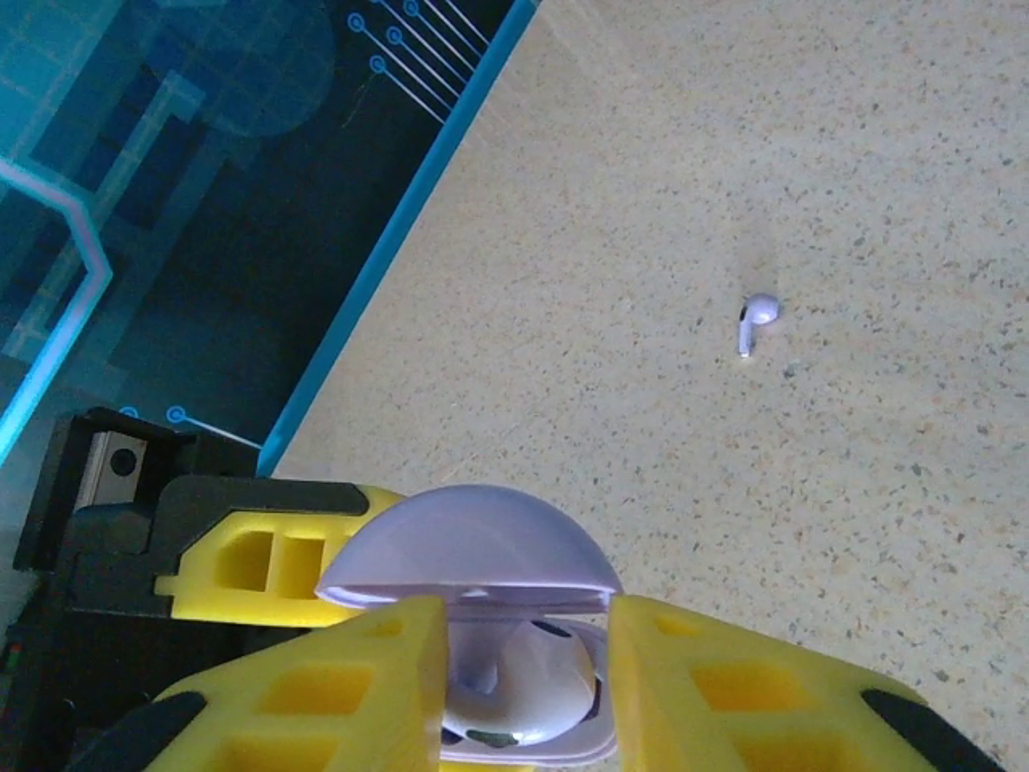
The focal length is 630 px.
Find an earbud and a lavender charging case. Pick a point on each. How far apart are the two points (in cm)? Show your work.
Earbud: at (541, 698), depth ≈ 9.1 cm
Lavender charging case: at (484, 547), depth ≈ 8.9 cm
Offset in the image plane ≈ 2.4 cm
Depth offset = 9.1 − 8.9 = 0.2 cm
Total distance = √(offset in the image plane² + depth offset²) = √(2.4² + 0.2²) = 2.4 cm
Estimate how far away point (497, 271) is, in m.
0.510
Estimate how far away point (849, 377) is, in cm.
27.7
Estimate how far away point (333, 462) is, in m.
0.561
